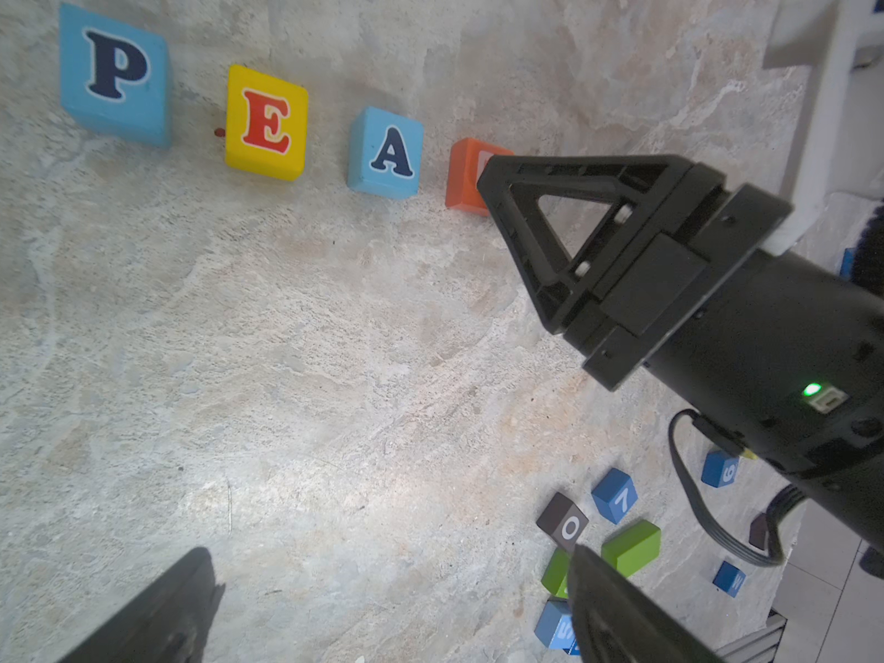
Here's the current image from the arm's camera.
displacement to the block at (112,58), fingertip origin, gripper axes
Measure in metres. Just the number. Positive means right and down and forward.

-0.089, -0.112, 0.082

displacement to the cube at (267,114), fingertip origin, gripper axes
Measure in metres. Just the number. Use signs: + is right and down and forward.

-0.047, -0.099, 0.098

